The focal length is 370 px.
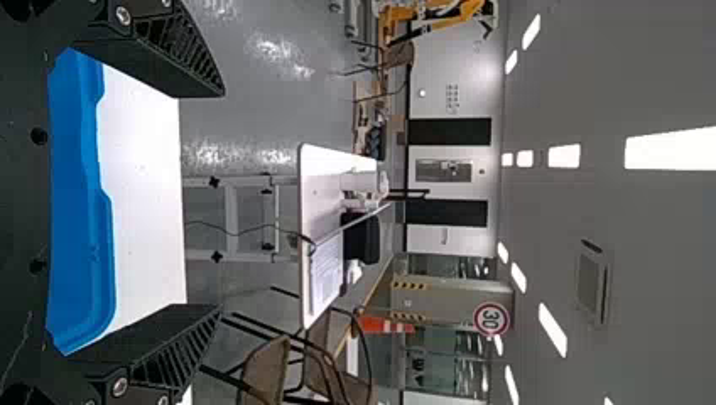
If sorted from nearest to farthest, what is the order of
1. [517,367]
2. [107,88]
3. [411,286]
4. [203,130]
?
[107,88], [203,130], [517,367], [411,286]

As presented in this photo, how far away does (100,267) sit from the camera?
0.312m

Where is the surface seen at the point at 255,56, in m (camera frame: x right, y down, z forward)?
(-0.618, -0.874, 2.193)

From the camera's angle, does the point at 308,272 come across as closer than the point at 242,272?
Yes

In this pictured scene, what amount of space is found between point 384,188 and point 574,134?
406.1 cm

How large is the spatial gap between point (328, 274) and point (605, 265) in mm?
3359

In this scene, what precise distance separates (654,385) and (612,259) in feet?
3.670

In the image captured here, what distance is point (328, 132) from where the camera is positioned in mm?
3641

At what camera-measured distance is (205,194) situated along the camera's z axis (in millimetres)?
1756

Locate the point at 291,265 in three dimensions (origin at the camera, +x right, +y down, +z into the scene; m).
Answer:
(-0.510, 0.492, 2.777)

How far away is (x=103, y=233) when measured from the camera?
12.23 inches

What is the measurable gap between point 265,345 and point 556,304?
4.732m

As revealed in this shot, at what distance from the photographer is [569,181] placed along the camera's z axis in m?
4.658

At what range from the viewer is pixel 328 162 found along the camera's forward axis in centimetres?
136.8

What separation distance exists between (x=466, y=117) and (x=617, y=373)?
701.1 centimetres

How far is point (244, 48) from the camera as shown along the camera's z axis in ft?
6.774

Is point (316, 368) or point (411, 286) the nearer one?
point (316, 368)

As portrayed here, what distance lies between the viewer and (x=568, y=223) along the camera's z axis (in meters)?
4.676

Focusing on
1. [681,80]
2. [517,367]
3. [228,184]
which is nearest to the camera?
[228,184]

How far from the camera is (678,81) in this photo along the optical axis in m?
2.596

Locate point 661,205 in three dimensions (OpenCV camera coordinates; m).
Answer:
(2.280, 0.029, 2.725)

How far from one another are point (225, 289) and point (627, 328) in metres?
3.310

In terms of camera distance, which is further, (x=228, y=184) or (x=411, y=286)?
(x=411, y=286)
